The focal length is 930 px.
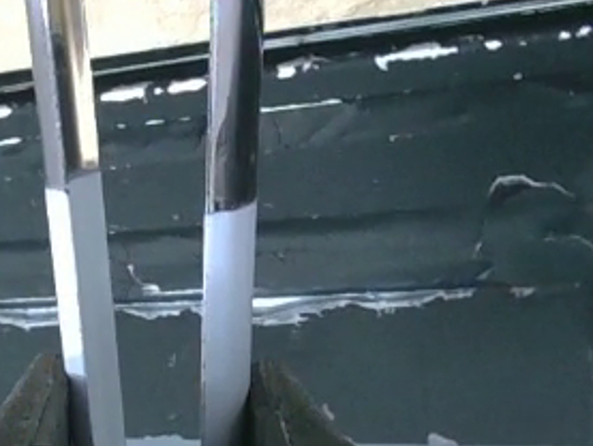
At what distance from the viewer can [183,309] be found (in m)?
0.249

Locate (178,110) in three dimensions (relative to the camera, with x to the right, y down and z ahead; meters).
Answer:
(-0.029, -0.027, 0.224)

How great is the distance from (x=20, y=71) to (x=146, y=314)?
7.3 centimetres

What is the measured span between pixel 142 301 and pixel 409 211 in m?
0.078

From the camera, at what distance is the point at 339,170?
0.224m

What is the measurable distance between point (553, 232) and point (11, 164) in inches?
5.40

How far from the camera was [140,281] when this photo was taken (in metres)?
0.252

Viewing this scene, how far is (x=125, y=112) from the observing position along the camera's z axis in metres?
0.228

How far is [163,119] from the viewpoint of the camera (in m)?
0.226

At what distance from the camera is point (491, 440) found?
0.253 m

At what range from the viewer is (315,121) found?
0.219 metres

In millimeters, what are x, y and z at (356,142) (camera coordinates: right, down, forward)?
(13, -18, 219)

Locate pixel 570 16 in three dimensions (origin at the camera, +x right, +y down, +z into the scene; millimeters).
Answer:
(55, -42, 199)

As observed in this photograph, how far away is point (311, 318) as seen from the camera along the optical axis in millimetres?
244

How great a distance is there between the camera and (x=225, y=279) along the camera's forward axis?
0.383ft
